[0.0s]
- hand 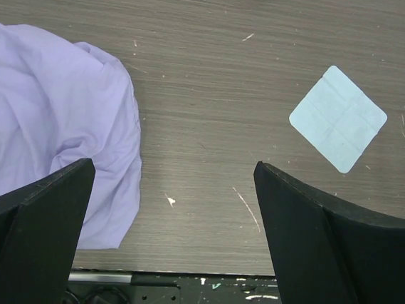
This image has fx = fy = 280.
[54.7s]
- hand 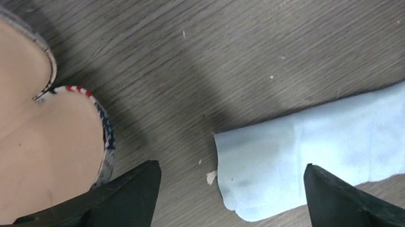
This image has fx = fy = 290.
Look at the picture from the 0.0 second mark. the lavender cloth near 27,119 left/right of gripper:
left
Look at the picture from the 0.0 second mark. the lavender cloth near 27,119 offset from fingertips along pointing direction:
5.7 in
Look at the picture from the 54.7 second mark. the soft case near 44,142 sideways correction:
left by 3.5 in
